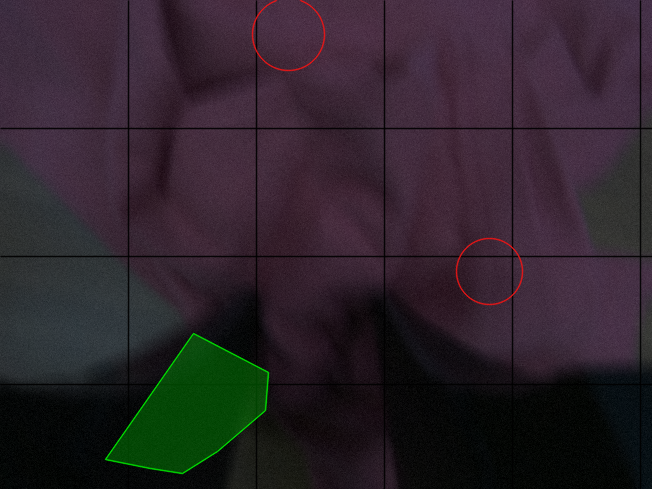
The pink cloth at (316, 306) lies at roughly 12.6 centimetres from the camera.
